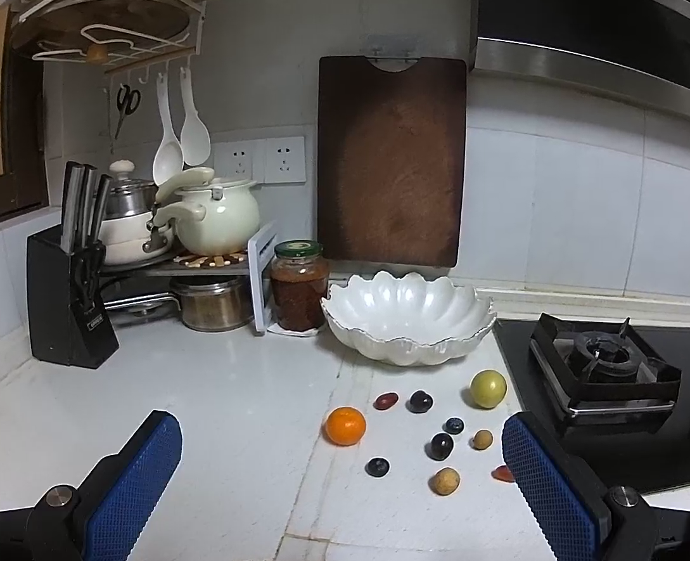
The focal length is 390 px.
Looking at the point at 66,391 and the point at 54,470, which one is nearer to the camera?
the point at 54,470

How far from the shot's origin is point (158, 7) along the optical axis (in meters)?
0.415

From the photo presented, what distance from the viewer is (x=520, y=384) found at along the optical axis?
50.5cm

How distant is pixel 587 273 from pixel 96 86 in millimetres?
1094

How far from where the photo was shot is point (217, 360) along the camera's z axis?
587mm

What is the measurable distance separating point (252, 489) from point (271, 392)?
17.3cm

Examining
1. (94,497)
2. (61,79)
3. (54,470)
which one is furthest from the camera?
(61,79)

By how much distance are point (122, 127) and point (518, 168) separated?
786 mm

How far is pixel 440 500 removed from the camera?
0.328m

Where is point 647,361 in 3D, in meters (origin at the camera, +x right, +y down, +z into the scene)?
(0.452, 0.113, 0.441)

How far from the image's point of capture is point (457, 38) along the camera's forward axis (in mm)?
596

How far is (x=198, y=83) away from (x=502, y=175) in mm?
634

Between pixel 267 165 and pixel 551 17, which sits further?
pixel 267 165

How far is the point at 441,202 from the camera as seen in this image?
68.2 centimetres

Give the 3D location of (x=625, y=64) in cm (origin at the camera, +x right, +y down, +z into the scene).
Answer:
(46.9, -37.0, 45.0)

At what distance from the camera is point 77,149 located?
2.106ft

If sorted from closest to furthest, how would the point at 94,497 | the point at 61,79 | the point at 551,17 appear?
the point at 94,497
the point at 551,17
the point at 61,79

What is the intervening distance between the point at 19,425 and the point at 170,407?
0.245 meters

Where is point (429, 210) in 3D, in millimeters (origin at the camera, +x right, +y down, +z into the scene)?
(154, -129, 690)

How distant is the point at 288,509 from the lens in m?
0.323

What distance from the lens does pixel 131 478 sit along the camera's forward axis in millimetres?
75

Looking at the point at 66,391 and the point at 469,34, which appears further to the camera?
the point at 469,34

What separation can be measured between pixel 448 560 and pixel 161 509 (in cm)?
27.6
